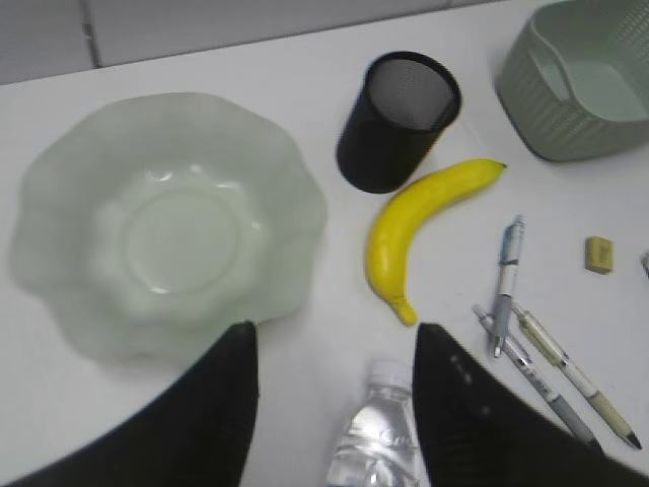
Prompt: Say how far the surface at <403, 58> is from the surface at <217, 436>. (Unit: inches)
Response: 14.8

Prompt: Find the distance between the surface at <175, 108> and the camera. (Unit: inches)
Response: 15.6

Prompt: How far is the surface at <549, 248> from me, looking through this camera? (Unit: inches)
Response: 18.6

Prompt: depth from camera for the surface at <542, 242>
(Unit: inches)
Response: 18.6

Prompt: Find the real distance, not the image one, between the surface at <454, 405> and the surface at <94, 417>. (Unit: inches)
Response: 12.8

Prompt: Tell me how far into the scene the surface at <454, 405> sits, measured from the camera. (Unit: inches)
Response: 3.5

